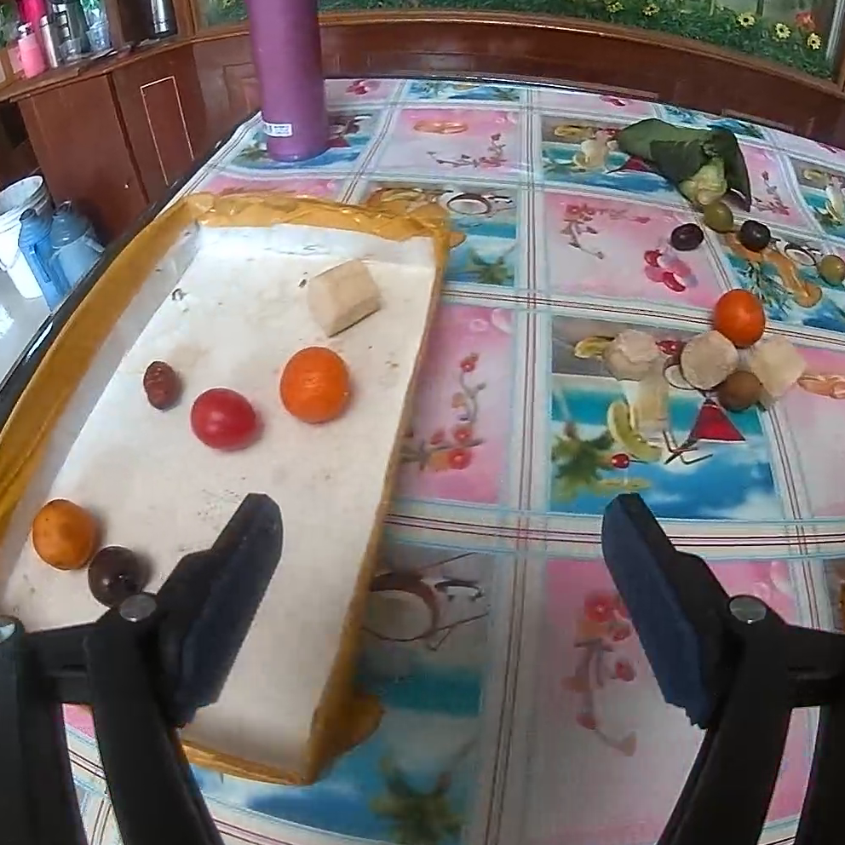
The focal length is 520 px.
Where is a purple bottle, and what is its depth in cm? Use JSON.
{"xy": [283, 44], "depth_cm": 37.1}
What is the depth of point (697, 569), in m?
0.079
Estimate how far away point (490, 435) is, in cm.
24.9
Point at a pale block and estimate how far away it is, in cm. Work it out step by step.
Position in the image: (345, 297)
Edges: (311, 313), (375, 281)
Apparent size = √((375 − 311)² + (313 − 281)²) = 72 px
True size ≈ 3.9 cm
Distance = focal length × true size / apparent size = 520 × 3.9 / 72 = 28.2 cm
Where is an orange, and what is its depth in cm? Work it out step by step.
Position in the image: (315, 382)
Edges: (316, 347), (316, 424)
Apparent size = 424 − 347 = 77 px
True size ≈ 3.6 cm
Distance = focal length × true size / apparent size = 520 × 3.6 / 77 = 24.3 cm
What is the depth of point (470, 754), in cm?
15.1
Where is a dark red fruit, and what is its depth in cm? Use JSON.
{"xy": [162, 382], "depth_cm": 24.8}
